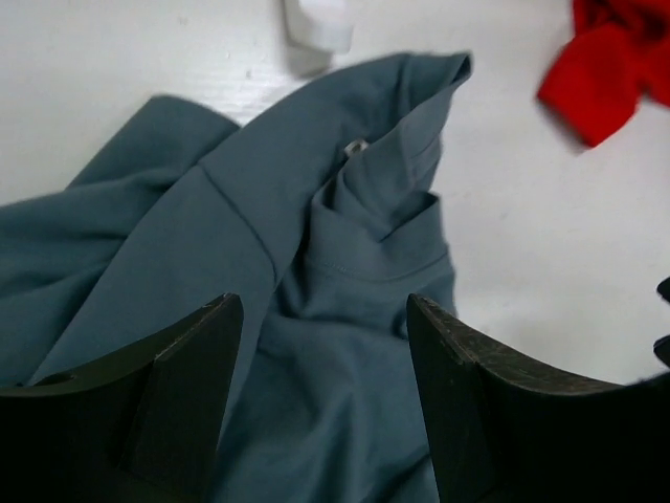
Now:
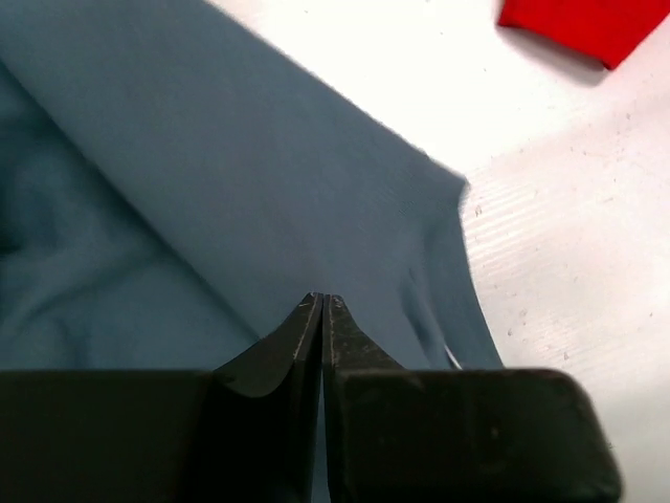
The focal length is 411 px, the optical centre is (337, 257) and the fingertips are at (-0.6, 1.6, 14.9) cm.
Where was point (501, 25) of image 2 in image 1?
[537, 96]
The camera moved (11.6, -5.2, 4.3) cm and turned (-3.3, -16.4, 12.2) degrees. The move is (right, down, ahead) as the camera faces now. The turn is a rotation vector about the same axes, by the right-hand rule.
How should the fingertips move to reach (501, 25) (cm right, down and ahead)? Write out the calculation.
In image 1: (537, 96)
Lens distortion: small
Corrected for the turn = (537, 96) rotated by (3.3, 16.4, -12.2) degrees = (665, -31)
Parallax in x = 665 - 501 = 164 px
Pixels from centre = 665 - 337 = 328 px
Depth = (focal length * move right - pixels from centre * move ahead) / parallax = (411 * 11.6 - 328 * 4.3) / 164 = (4767.6 - 1410.4) / 164 = 3357.2 / 164 = 20.5 cm
Right of the camera ~ 8.3 cm
Down from the camera ~ -11.7 cm
From the fingertips = (right, down, depth) - fingertips = (8.3, -11.7, 20.5) - (-0.6, 1.6, 14.9) = (8.9, -13.3, 5.6) cm
Is that point where the fingertips would close? no
